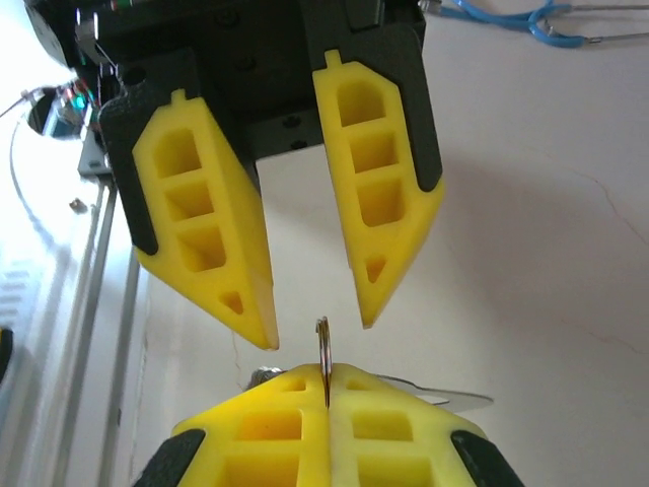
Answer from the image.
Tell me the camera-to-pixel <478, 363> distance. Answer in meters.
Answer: Approx. 0.29 metres
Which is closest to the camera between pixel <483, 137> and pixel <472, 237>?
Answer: Pixel <472, 237>
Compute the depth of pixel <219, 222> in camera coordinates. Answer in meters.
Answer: Approx. 0.10 metres
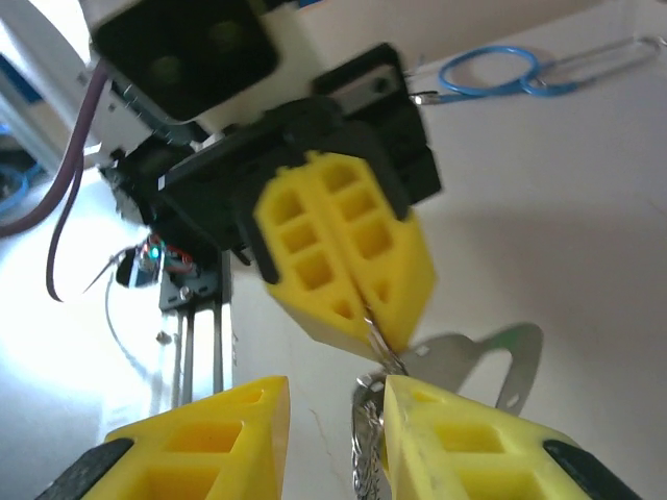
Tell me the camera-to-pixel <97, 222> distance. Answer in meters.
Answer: Approx. 0.59 metres
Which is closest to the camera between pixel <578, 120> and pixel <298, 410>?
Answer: Pixel <298, 410>
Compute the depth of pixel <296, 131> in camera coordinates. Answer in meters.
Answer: Approx. 0.14 metres
